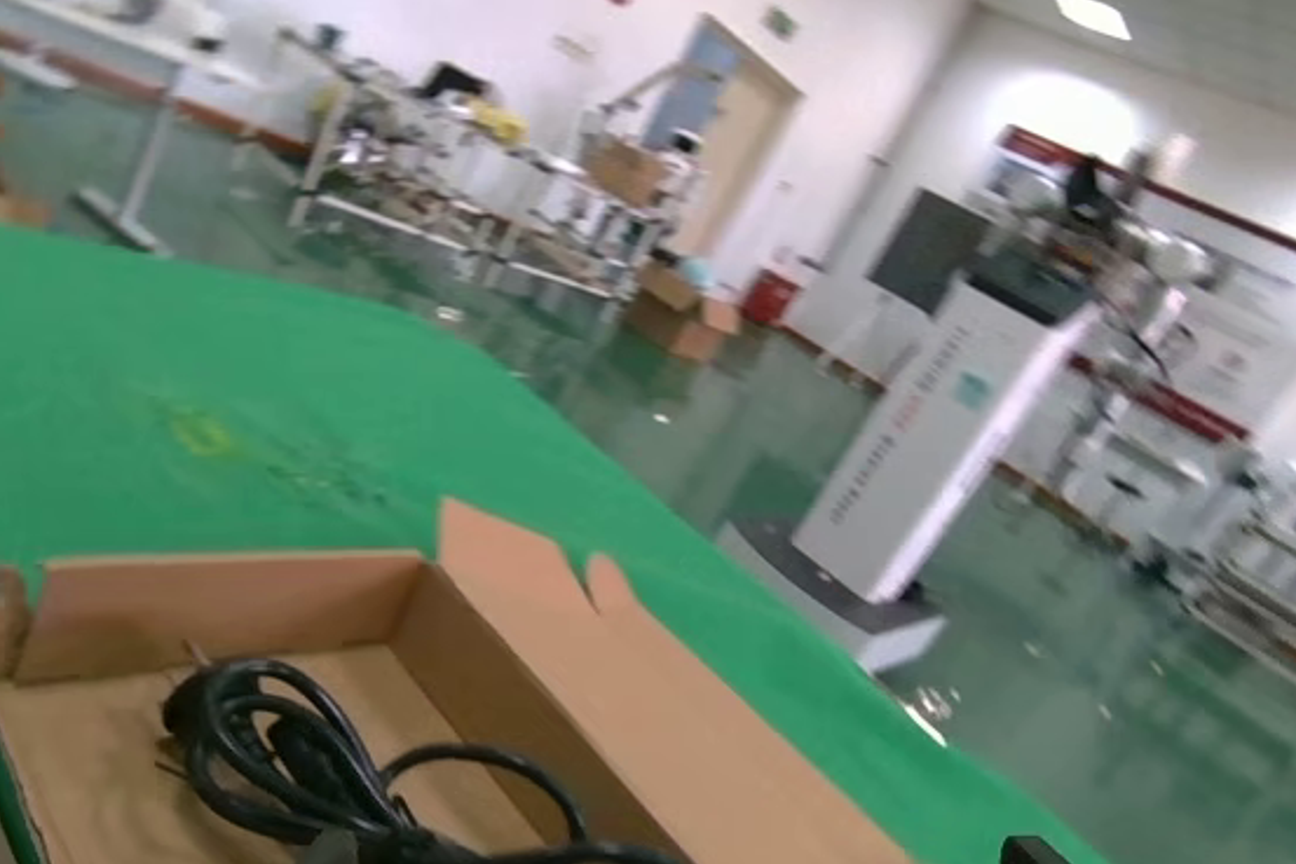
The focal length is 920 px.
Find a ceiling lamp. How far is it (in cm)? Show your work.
Pixel: (1090, 12)
Endpoints: (1054, 3), (1125, 26)
Size in pixels = √((1125 - 1054)² + (26 - 3)²) = 75 px
Real size ≈ 46.7 cm
Depth = focal length × real size / size in pixels = 920 × 46.7 / 75 = 572.9 cm
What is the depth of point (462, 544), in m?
0.48
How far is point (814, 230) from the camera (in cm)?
682.3
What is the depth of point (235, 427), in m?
0.59
